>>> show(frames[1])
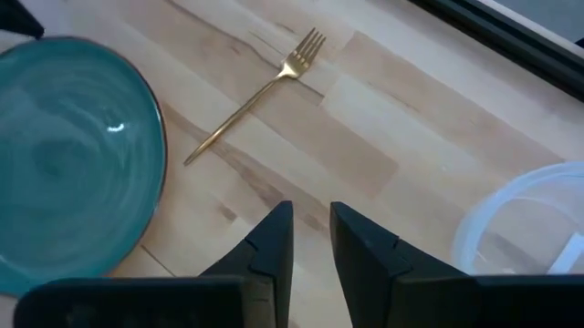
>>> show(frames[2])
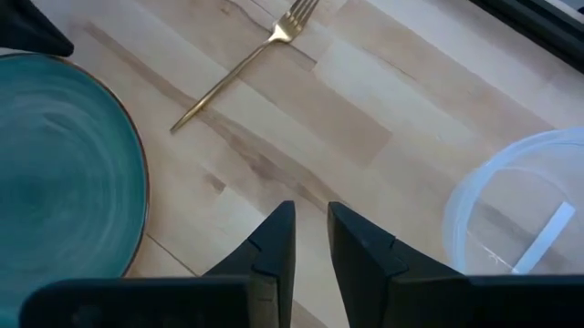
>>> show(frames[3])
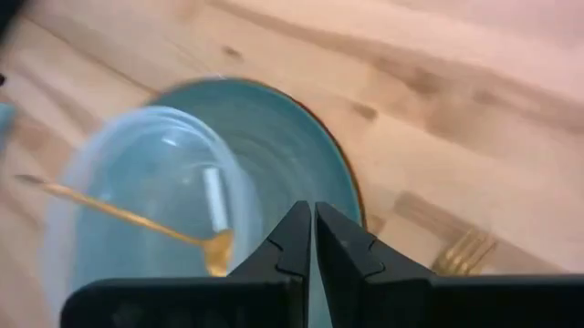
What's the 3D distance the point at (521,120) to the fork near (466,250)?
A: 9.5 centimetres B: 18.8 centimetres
A
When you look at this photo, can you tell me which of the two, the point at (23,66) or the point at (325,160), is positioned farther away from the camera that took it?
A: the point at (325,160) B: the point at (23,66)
B
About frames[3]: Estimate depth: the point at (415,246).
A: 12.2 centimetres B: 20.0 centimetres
B
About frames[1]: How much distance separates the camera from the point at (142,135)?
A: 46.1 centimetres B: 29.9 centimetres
B
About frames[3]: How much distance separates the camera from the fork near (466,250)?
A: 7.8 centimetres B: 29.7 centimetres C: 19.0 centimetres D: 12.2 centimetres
C
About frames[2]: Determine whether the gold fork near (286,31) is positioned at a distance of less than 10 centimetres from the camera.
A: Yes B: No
B
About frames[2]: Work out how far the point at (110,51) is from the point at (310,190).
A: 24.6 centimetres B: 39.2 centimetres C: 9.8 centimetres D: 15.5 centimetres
A
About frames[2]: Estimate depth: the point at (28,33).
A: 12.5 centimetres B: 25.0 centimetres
B
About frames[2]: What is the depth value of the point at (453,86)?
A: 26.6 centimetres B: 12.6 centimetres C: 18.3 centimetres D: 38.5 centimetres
A
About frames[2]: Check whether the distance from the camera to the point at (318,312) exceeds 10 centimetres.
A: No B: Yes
B
